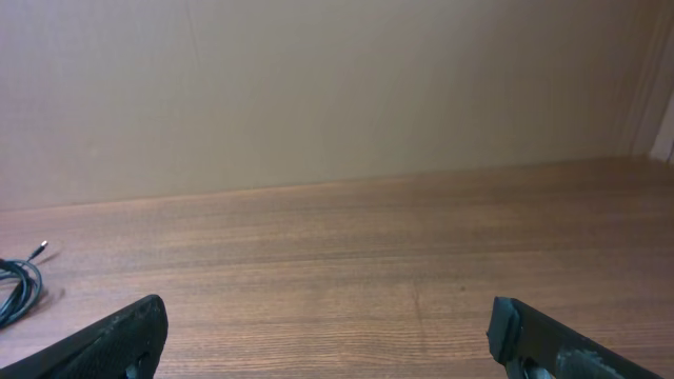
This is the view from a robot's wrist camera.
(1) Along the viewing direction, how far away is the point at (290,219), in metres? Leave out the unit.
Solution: 0.522
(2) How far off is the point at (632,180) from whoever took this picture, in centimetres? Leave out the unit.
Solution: 52.1
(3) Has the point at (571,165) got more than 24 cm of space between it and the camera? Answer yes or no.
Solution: yes
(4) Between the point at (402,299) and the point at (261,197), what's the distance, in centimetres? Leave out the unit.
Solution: 33.7
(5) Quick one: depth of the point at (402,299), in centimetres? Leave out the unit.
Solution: 34.8
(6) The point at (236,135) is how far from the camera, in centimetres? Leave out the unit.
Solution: 60.1
